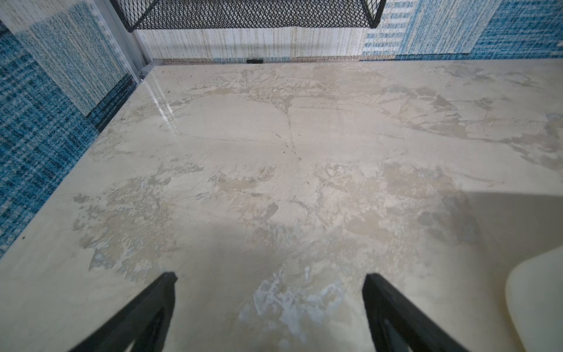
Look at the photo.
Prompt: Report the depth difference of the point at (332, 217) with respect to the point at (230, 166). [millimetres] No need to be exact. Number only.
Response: -39

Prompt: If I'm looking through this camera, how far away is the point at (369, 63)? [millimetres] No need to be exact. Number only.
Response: 338

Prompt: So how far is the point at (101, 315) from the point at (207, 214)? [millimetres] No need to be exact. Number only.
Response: 98

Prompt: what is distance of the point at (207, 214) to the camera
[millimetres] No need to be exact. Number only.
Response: 188

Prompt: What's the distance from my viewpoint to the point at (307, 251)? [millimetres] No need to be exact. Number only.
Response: 164

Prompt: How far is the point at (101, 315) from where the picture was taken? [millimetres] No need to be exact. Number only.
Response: 145

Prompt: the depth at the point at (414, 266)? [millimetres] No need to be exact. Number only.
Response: 154

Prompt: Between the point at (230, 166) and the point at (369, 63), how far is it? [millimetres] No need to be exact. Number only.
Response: 295

